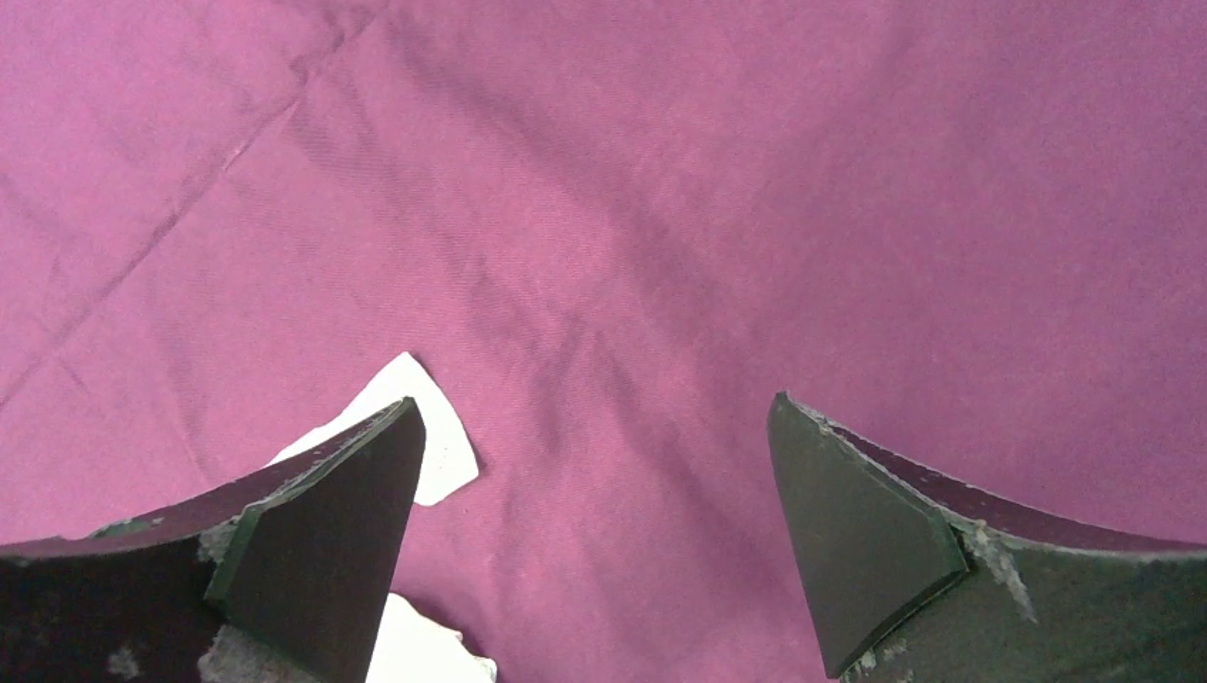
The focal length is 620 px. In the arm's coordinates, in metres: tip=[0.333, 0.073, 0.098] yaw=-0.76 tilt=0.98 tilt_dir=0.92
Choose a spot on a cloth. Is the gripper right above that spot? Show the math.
Cloth: at (672, 209)
Going straight down, the gripper lands at: (634, 406)
Error right in the picture ~ 0.015 m
Error up in the picture ~ 0.075 m
Picture right, in the arm's axes = (cos(yaw), sin(yaw)) = (cos(-0.76), sin(-0.76)) = (0.725, -0.689)
Picture up, in the arm's axes = (-sin(yaw), cos(yaw)) = (0.689, 0.725)
Move = error right * picture right + error up * picture up = 0.015 * (0.725, -0.689) + 0.075 * (0.689, 0.725) = (0.063, 0.044) m
New position = tip + move = (0.333, 0.073) + (0.063, 0.044) = (0.396, 0.117) m
Length of the move = sqrt(0.063**2 + 0.044**2) = 0.077 m
Lined up (within 0.02 m)? 0.077 >= 0.02, so no
